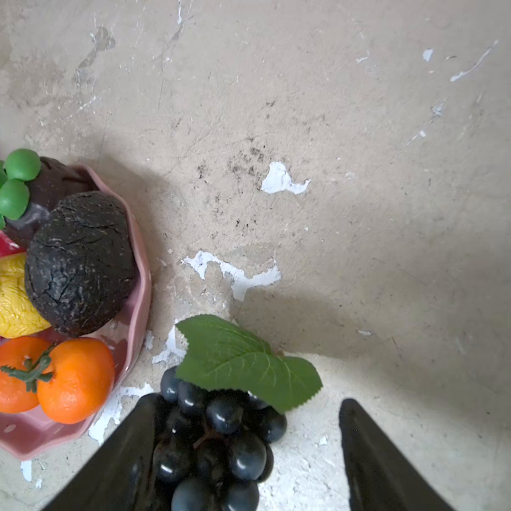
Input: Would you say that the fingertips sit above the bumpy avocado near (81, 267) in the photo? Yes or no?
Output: no
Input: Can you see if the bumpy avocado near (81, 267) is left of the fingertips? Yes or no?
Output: yes
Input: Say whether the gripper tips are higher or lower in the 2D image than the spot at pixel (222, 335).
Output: lower
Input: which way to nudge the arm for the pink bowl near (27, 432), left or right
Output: left
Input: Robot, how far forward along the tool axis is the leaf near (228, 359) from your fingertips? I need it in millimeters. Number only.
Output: 37
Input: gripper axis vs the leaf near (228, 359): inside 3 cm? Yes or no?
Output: yes
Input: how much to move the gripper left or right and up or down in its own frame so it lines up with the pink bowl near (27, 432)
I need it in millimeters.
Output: left: 155 and down: 109
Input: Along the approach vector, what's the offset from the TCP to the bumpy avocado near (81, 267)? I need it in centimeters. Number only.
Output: 7.2
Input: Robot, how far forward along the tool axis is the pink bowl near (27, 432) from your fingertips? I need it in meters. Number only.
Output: 0.066
